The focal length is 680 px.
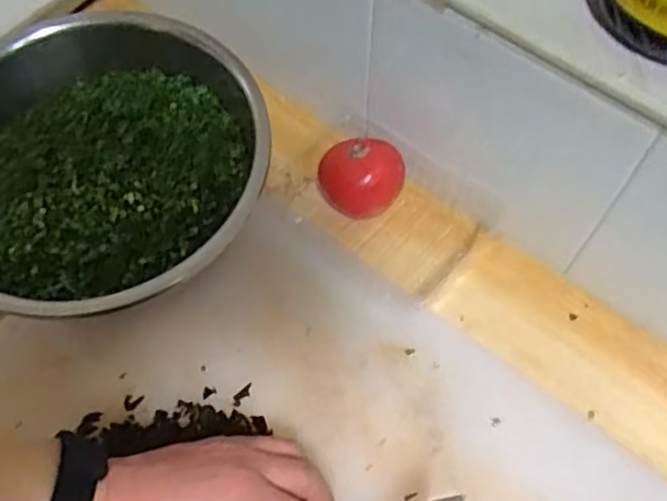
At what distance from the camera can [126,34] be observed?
1.765ft

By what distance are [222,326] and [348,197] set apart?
0.14 metres

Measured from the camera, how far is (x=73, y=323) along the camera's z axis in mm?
524

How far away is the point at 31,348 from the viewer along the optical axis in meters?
0.52

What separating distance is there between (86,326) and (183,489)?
202mm

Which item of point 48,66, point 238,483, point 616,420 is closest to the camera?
point 238,483

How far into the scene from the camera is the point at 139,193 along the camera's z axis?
1.634ft

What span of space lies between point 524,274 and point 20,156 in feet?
1.29

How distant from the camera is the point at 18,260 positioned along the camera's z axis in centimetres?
48.0

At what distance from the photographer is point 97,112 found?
53.0 cm

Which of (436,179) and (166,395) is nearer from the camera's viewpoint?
(166,395)

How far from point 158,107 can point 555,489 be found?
40.2 centimetres

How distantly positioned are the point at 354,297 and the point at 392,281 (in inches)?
1.29

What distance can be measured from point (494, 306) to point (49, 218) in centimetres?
33.5

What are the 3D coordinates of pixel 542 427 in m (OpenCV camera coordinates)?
(0.147, 0.125, 0.482)

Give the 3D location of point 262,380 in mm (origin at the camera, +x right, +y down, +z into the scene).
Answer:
(-51, 94, 494)

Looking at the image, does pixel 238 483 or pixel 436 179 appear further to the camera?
pixel 436 179

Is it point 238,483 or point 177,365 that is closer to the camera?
point 238,483

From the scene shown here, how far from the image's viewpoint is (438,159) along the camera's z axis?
1.801 ft

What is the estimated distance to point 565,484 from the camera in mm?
461

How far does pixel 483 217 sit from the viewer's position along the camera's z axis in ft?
1.81

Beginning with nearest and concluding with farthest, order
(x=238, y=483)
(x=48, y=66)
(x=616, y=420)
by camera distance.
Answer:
(x=238, y=483), (x=616, y=420), (x=48, y=66)

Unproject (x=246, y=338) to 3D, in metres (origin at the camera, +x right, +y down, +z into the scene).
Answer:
(-0.065, 0.065, 0.508)
